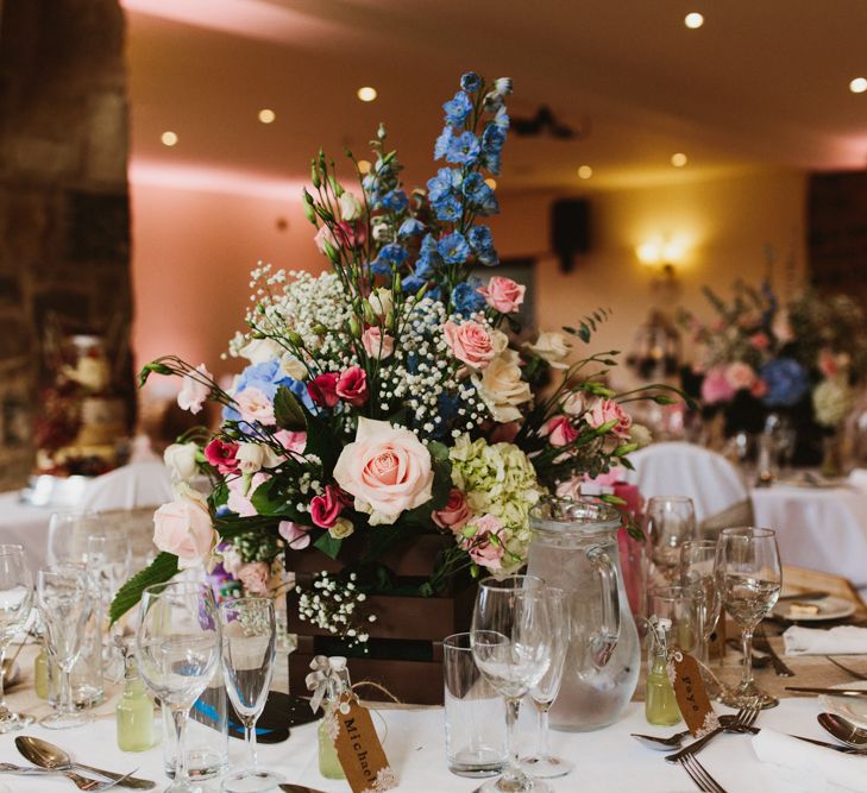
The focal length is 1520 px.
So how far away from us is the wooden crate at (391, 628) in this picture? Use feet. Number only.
5.9
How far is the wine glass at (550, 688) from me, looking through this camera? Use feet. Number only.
5.1
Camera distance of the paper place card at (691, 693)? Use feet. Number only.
5.5
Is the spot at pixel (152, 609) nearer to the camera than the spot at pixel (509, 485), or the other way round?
spot at pixel (152, 609)
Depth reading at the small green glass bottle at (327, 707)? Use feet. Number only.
5.2
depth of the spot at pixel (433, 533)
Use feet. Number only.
5.8
